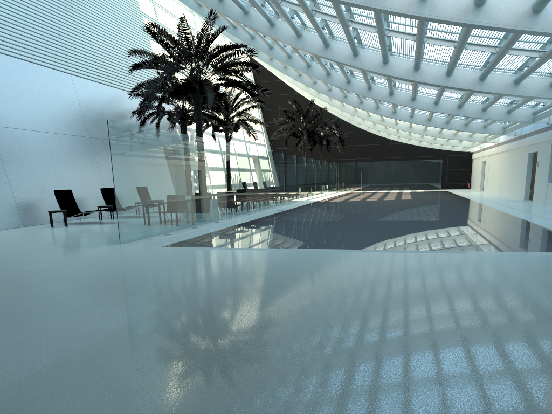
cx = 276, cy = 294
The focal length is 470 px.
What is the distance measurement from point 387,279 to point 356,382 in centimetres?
337

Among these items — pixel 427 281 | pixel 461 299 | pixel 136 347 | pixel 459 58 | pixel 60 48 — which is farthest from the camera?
pixel 60 48

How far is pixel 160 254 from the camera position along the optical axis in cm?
893

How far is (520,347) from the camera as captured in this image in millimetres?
3734

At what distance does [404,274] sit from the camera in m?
6.58

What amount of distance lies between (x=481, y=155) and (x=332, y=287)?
36.5 meters

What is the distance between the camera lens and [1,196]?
48.7 ft

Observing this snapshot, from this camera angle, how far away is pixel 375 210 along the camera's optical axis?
1965cm

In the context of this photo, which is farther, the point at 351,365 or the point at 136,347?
the point at 136,347

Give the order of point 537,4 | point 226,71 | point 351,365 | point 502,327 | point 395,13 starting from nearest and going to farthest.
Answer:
point 351,365 → point 502,327 → point 537,4 → point 395,13 → point 226,71

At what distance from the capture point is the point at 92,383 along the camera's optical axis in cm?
326

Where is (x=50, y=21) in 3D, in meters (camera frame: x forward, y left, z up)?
(18.54, 8.90, 10.78)

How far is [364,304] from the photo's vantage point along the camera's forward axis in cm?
511

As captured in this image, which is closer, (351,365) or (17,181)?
(351,365)

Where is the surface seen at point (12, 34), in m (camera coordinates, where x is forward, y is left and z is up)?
(16.48, 9.25, 9.11)

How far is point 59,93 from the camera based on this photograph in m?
18.3

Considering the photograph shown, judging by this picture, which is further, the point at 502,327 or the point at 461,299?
the point at 461,299

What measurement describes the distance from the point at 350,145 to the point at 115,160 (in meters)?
37.7

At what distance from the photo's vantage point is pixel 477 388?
3.03 metres

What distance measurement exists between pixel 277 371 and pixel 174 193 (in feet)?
34.4

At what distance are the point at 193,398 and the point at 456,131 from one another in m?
30.4

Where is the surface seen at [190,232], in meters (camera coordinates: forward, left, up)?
(12.92, 2.36, 1.72)

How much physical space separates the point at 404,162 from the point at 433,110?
23601 millimetres
